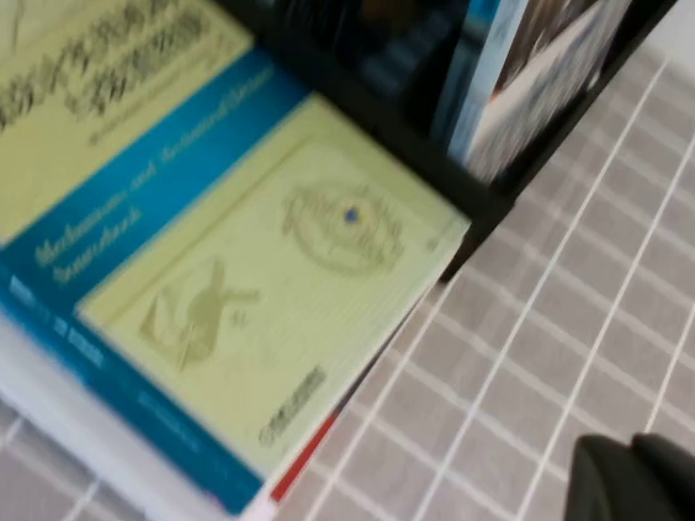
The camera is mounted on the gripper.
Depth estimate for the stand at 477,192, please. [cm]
39.3 centimetres
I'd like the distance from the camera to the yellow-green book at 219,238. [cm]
36.6 centimetres
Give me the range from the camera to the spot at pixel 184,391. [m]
0.329 metres
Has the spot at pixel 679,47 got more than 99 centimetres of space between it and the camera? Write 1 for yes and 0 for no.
0
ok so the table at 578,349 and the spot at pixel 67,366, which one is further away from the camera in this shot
The table at 578,349
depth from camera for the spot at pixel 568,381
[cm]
46.2 centimetres
